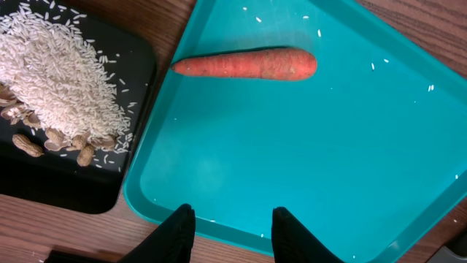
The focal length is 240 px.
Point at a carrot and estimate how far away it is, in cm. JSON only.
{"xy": [281, 64], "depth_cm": 20.4}
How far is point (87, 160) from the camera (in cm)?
24.1
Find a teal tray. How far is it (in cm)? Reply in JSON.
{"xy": [338, 145], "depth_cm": 27.9}
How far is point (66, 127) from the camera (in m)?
0.222
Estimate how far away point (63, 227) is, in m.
0.294
